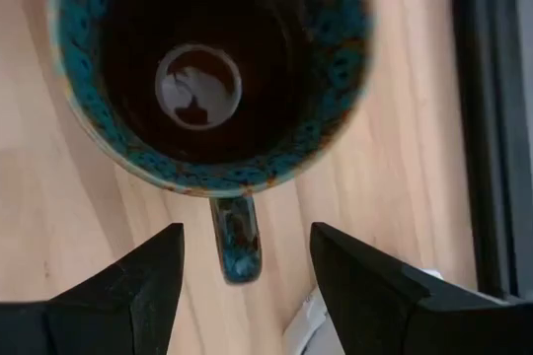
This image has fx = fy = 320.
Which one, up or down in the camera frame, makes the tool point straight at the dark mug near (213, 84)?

up

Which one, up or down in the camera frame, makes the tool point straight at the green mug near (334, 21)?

up

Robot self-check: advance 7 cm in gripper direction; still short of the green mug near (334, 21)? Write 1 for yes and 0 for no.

0

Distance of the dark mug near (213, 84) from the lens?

19.8 cm

